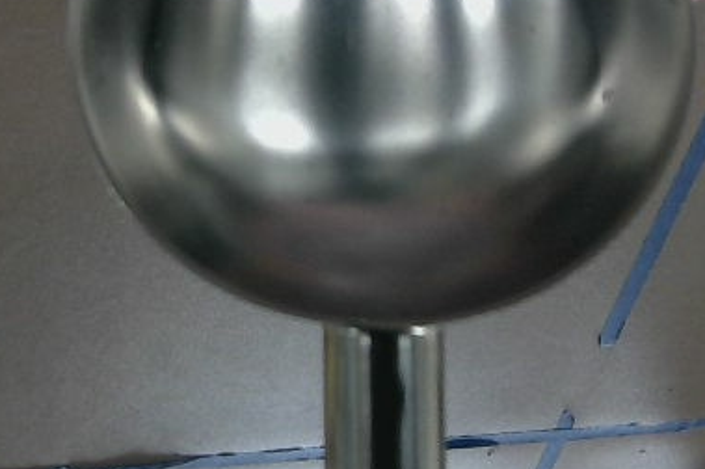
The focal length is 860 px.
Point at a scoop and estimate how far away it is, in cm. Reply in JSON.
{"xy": [384, 6], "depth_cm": 10.3}
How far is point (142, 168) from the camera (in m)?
0.115
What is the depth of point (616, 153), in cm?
11.5
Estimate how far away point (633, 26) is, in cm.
11.3
